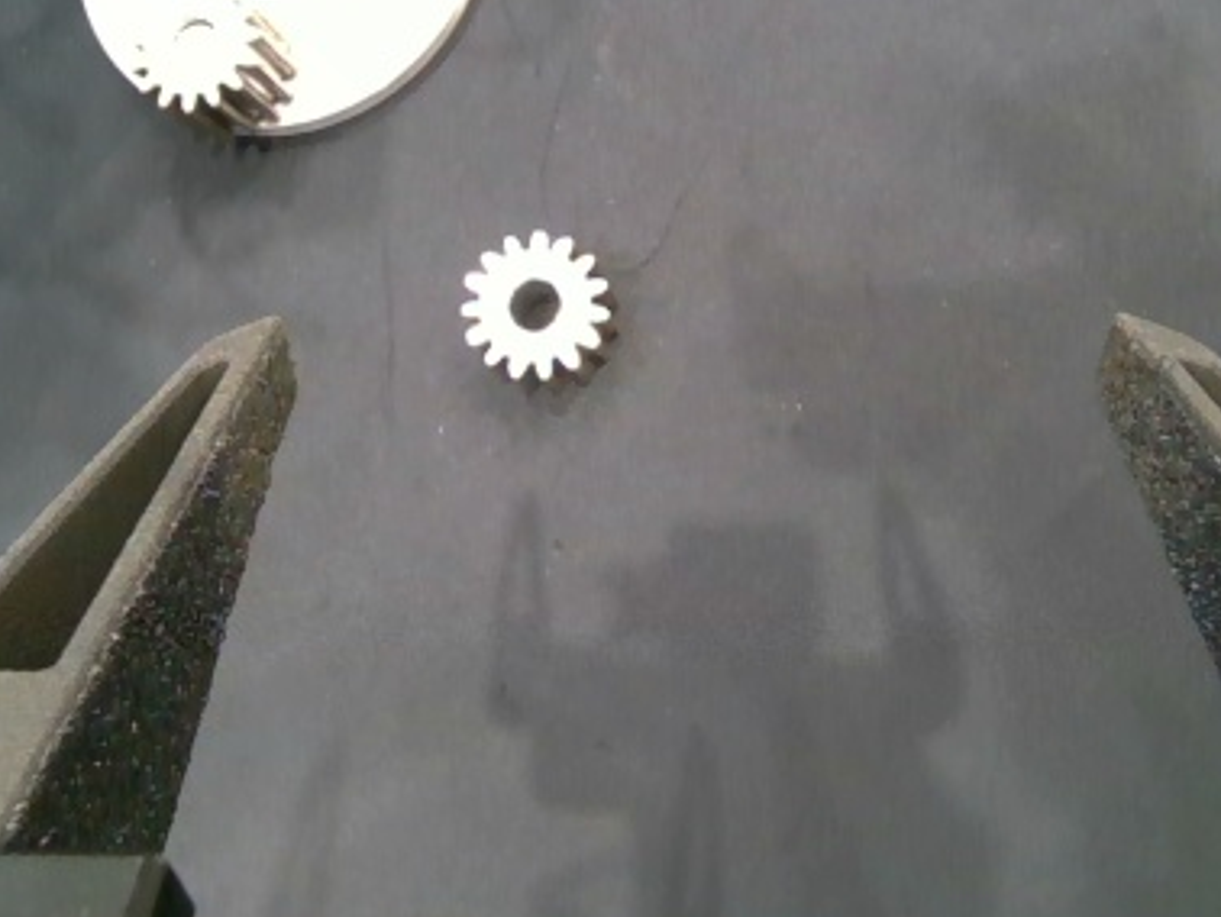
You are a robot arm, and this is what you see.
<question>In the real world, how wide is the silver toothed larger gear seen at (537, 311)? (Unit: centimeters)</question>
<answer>4.0</answer>
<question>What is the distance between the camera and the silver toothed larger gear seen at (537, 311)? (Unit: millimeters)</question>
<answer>300</answer>
